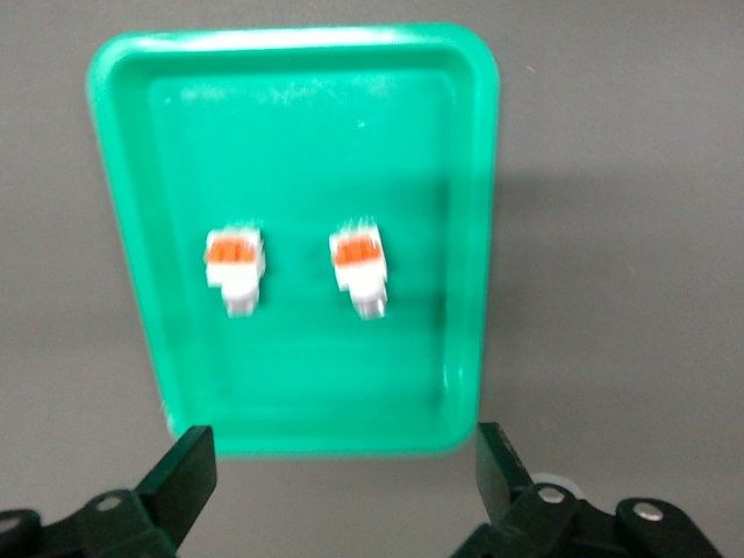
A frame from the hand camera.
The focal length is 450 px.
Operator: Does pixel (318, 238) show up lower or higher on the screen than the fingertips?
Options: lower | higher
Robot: higher
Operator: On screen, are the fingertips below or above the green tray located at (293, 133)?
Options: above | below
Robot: below
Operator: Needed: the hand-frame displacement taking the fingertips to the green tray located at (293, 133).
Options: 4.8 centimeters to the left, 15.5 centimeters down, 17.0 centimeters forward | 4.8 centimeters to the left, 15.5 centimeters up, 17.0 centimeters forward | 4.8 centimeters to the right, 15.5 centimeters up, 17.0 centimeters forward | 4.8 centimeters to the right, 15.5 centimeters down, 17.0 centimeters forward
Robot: 4.8 centimeters to the left, 15.5 centimeters up, 17.0 centimeters forward
